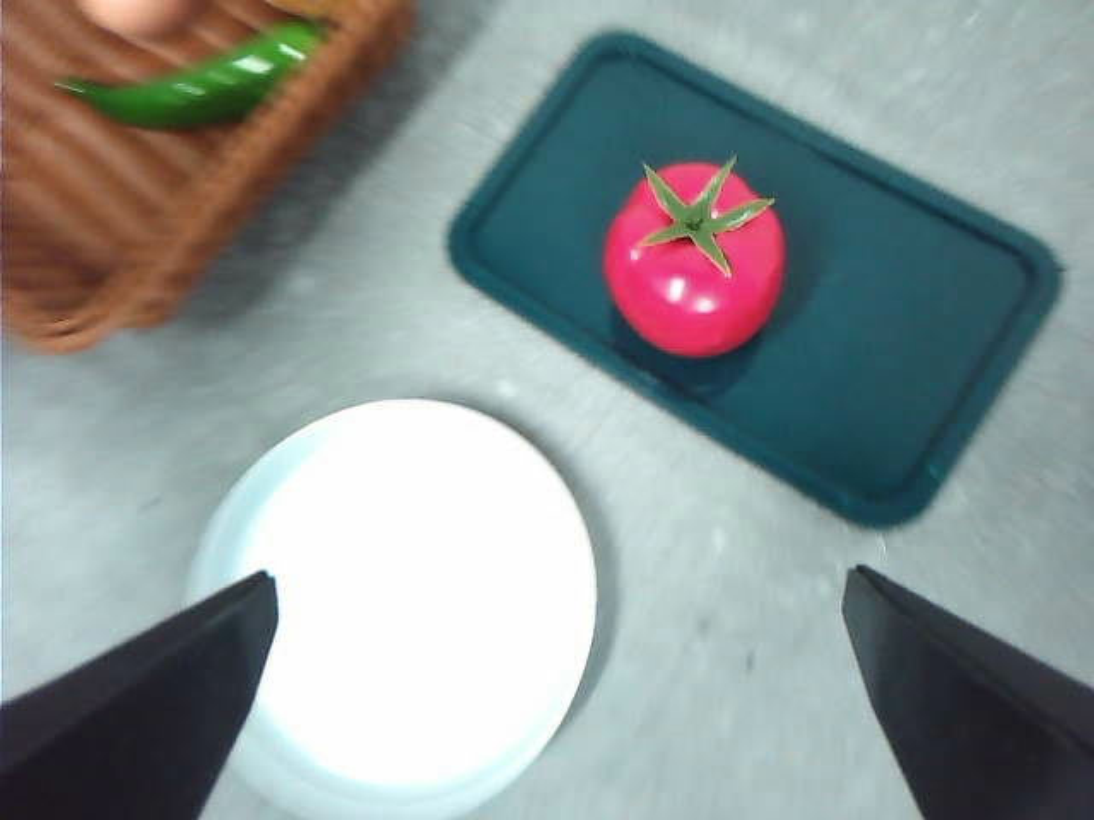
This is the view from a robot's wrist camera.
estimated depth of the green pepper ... 16 inches
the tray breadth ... 6 inches
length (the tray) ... 11 inches
